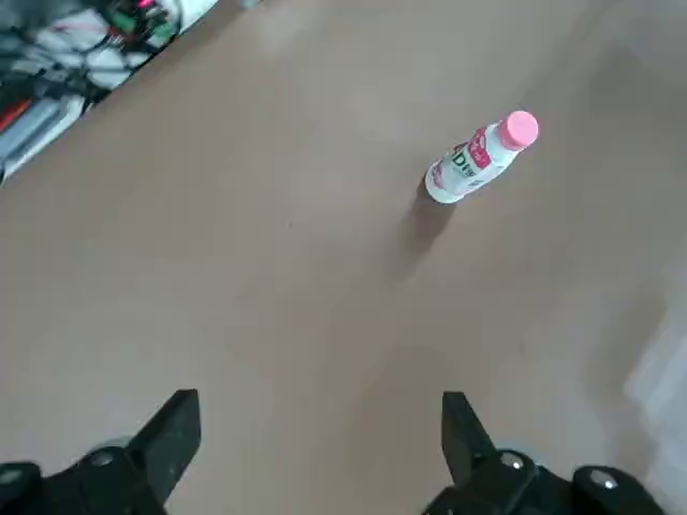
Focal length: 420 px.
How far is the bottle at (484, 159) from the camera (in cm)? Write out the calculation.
Physical size ≈ 5.8 cm
Opposite edges: (469, 140), (497, 176)
Apparent size = √((497 - 469)² + (176 - 140)²) = 46 px
Distance from the camera = focal length · physical size / apparent size = 420 · 5.8 / 46 = 53.0 cm
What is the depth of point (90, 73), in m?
0.547
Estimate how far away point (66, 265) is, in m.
0.521
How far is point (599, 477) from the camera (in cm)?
8.9
